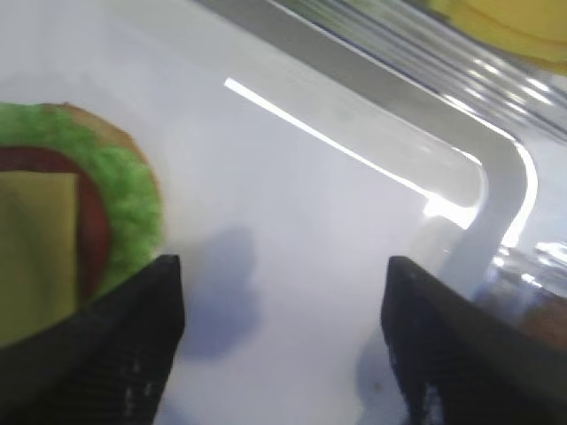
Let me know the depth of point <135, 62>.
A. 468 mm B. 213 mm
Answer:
B. 213 mm
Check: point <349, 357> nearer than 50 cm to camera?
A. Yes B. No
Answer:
A. Yes
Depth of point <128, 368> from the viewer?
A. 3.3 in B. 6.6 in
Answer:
A. 3.3 in
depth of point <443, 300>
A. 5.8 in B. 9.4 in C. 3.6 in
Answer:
C. 3.6 in
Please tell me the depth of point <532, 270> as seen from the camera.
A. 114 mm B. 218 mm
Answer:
B. 218 mm
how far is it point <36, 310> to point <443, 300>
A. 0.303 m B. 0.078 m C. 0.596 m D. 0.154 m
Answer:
D. 0.154 m
